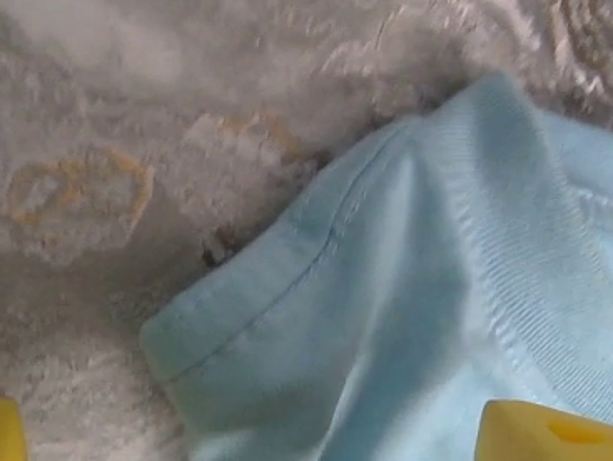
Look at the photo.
1. hey which is further back, the spot at (15, 10) or the spot at (555, 191)
Use a full sentence.
Comparing the spot at (15, 10) with the spot at (555, 191), the object at greater depth is the spot at (555, 191).
2. hey which is further back, the spot at (500, 264) or the spot at (9, 221)
Use a full sentence.
Comparing the spot at (500, 264) with the spot at (9, 221), the object at greater depth is the spot at (500, 264).
3. hey which is further back, the spot at (126, 77) or the spot at (558, 184)
Use a full sentence.
Comparing the spot at (126, 77) with the spot at (558, 184), the object at greater depth is the spot at (558, 184).
4. The spot at (597, 274) is how far from the camera? (in meters) Use a full sentence.
The range from the camera to the spot at (597, 274) is 0.129 m.
5. how far is it the spot at (15, 10) to the spot at (500, 264)
(in meters) Use a full sentence.
Going straight from the spot at (15, 10) to the spot at (500, 264) covers 0.089 m.
6. I'm wondering how far the spot at (555, 191) is from the spot at (597, 274). (in meters) Use a full sentence.
The vector from the spot at (597, 274) to the spot at (555, 191) has a length of 0.019 m.
